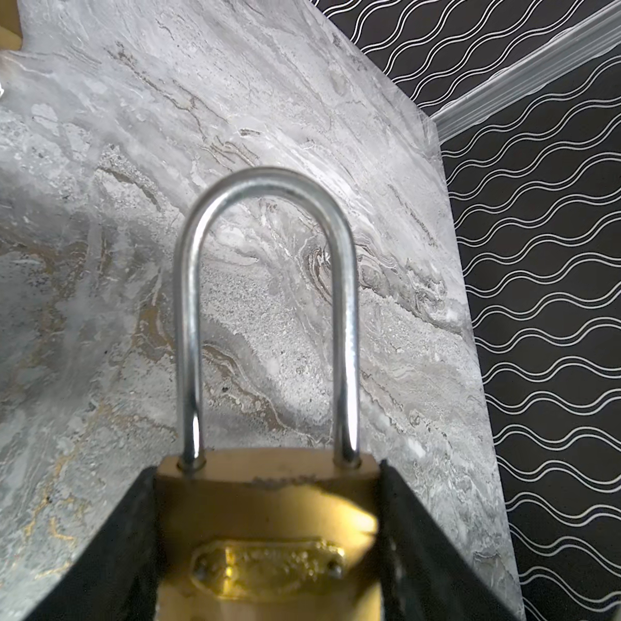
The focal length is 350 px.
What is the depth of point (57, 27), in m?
0.200
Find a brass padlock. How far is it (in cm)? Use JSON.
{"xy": [262, 559], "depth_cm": 6.8}
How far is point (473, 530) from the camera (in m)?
0.388
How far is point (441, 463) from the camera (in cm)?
37.4
